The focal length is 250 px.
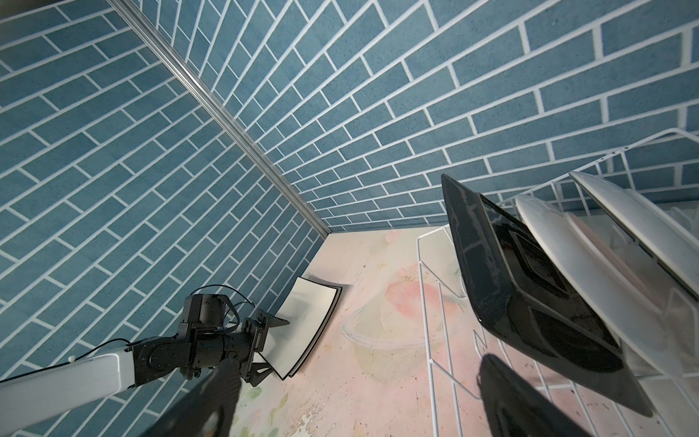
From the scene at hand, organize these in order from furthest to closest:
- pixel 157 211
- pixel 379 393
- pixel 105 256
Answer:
pixel 157 211, pixel 105 256, pixel 379 393

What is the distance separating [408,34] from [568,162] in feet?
1.020

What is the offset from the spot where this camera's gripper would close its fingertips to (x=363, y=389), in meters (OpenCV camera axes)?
(0.015, 0.216, 0.344)

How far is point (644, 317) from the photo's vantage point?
202 millimetres

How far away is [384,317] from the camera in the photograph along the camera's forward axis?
0.516 metres

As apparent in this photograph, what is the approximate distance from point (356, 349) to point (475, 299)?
1.229 feet

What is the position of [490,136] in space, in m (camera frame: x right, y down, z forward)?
(0.229, -0.147, 0.418)

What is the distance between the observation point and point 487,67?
0.353 metres

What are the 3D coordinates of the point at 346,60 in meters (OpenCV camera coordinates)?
(-0.016, -0.287, 0.447)

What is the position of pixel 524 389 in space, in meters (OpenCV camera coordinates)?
(0.049, 0.044, 0.072)

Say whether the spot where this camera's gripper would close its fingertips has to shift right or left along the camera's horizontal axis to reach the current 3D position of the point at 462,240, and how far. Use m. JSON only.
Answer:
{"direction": "right", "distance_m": 0.103}

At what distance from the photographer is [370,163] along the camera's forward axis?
603 mm

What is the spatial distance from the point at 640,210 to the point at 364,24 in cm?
40.9

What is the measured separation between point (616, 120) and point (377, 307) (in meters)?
0.473

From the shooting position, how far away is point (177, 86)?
689 mm

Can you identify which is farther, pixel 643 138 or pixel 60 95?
pixel 60 95

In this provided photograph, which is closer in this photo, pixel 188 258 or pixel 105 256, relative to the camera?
pixel 105 256

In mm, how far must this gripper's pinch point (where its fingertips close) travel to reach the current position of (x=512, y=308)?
171

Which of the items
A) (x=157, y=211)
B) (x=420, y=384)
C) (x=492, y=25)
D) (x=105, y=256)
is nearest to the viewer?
(x=492, y=25)

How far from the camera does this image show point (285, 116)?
0.633 metres

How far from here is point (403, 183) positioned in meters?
0.597

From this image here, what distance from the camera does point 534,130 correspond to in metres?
0.380

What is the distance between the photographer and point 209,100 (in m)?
0.721

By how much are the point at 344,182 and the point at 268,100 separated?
278mm

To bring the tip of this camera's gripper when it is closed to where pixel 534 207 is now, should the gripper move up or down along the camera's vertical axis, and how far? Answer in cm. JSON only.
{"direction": "up", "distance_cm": 7.2}

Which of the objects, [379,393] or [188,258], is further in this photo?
[188,258]
